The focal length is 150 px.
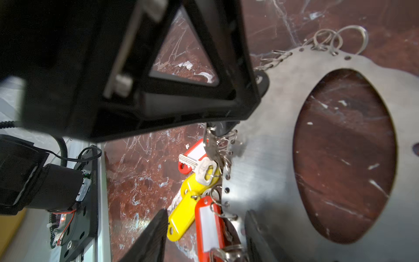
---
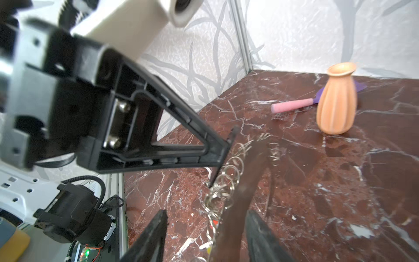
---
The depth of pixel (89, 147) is 9 centimeters.
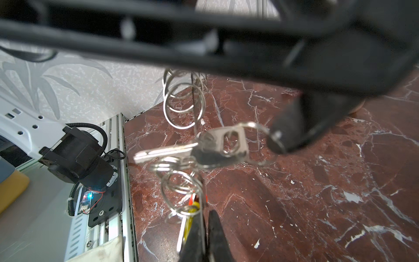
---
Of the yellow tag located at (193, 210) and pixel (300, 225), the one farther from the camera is pixel (300, 225).
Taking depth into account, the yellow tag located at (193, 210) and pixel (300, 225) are 22 centimeters apart.
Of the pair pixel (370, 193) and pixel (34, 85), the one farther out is pixel (34, 85).
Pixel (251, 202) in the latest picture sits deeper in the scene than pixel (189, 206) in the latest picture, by 17 centimeters.
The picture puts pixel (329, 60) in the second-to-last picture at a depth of 47 centimeters.
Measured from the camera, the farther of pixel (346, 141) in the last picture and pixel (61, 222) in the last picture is pixel (61, 222) in the last picture.
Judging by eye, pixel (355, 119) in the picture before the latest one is 32 centimeters from the camera.
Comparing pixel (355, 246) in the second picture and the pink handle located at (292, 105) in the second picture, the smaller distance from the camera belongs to pixel (355, 246) in the second picture.
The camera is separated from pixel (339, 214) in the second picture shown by 22 centimeters.
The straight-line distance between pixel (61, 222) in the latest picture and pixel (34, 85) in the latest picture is 42 centimeters.
